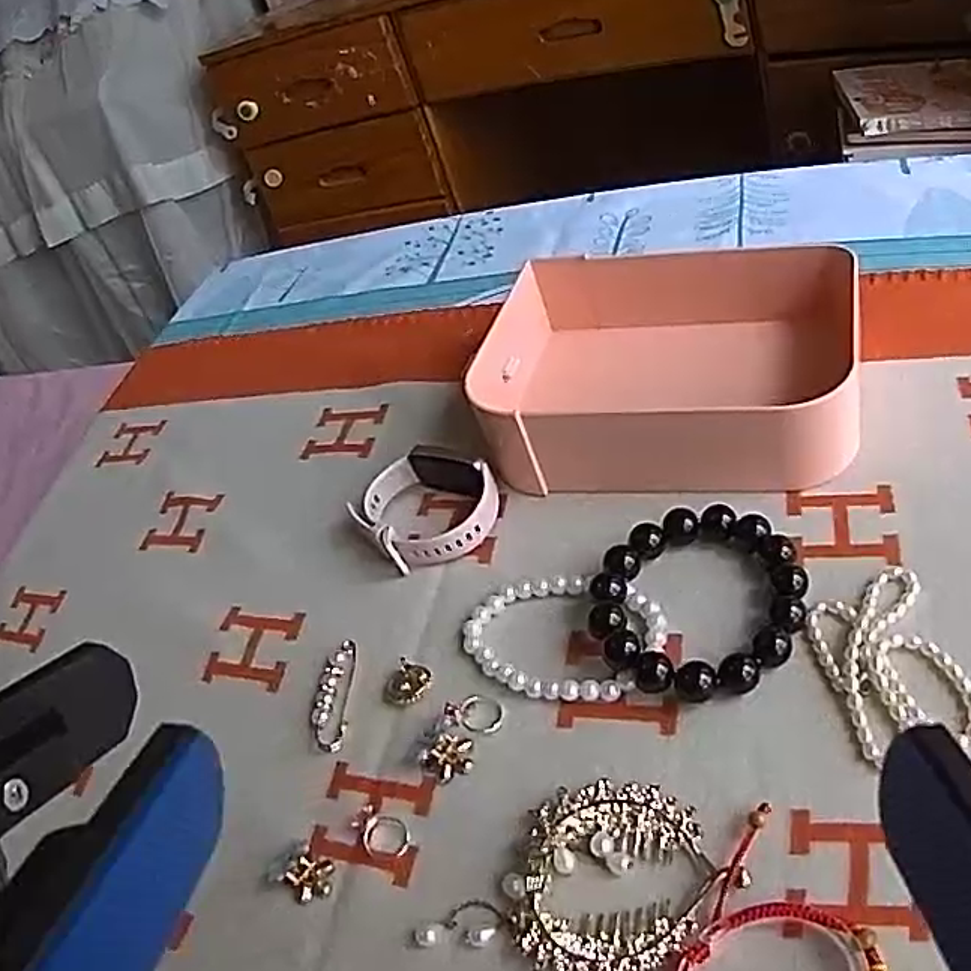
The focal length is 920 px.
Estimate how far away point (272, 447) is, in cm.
51.7
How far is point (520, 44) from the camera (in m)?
1.18
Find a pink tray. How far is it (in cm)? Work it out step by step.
Location: (662, 371)
Edge pixels: (465, 376), (855, 366)
Size in the image = √((855 − 465)² + (376 − 366)²) = 390 px
Actual size ≈ 19.0 cm
Depth = focal length × actual size ÷ size in the image = 920 × 19.0 ÷ 390 = 44.8 cm
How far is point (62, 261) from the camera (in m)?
1.49
